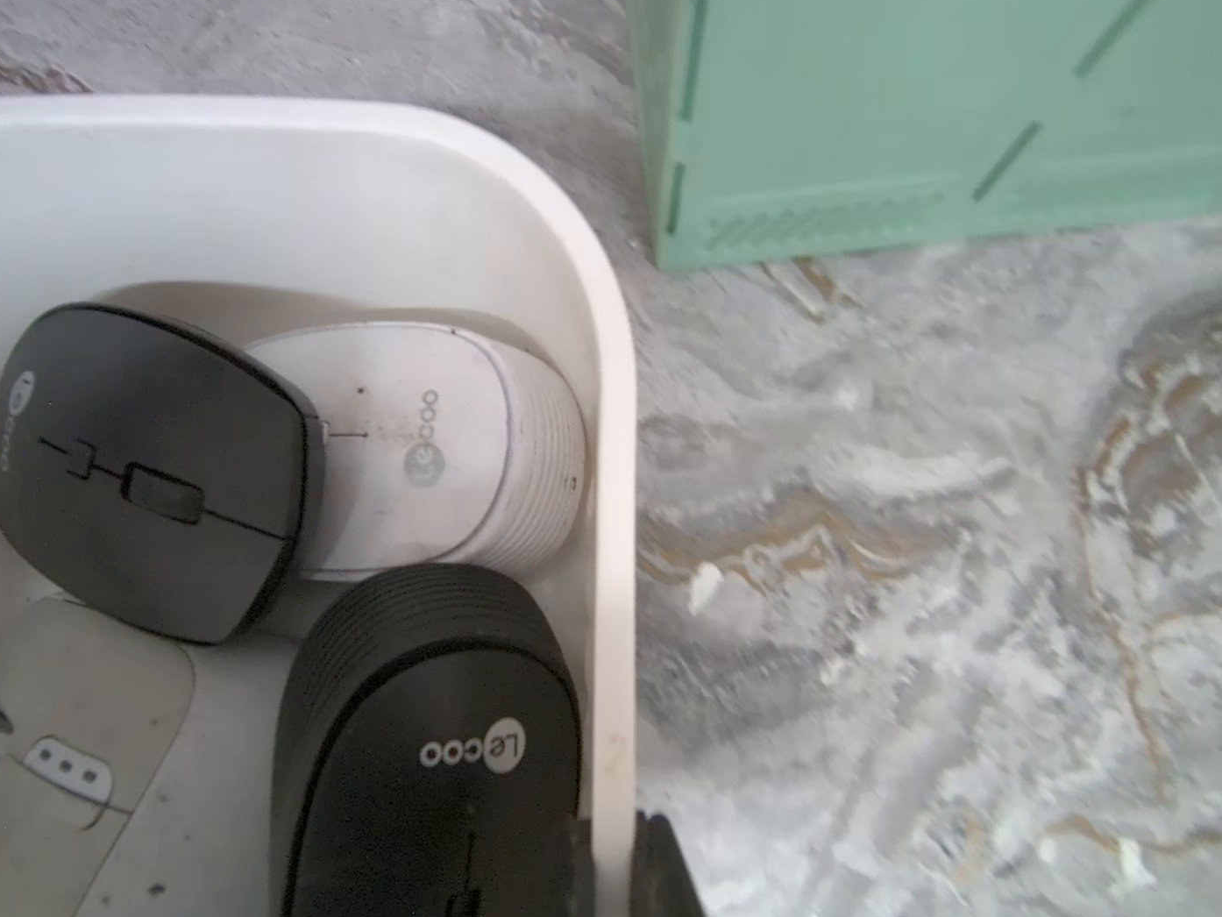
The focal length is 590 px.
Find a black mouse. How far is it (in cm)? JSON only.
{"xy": [149, 465], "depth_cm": 11.2}
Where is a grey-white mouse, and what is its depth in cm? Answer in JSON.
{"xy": [59, 786], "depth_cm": 10.8}
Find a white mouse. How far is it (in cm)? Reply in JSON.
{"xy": [442, 438], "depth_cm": 12.1}
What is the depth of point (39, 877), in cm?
10.5
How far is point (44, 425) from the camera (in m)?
0.115
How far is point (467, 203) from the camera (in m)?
0.111
